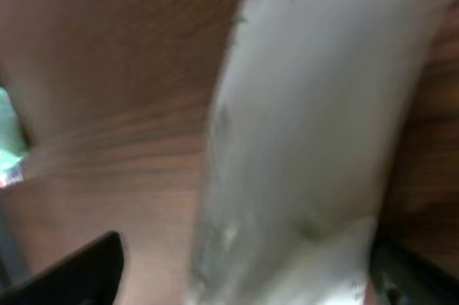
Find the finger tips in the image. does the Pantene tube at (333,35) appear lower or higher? The Pantene tube at (333,35) is higher in the image.
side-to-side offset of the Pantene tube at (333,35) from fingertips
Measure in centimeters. The lateral move that lines the hand up with the Pantene tube at (333,35) is 2.3 cm right.
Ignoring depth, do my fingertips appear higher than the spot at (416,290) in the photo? Yes.
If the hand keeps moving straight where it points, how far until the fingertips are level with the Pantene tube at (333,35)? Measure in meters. The fingertips would draw even with the Pantene tube at (333,35) after a forward move of 0.012 m.
